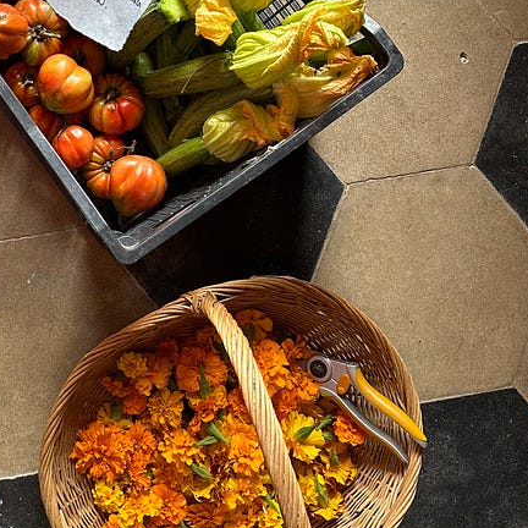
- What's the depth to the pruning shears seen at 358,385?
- 4.4 feet
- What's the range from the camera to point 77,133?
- 4.3 feet
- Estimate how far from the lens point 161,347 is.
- 4.6 feet
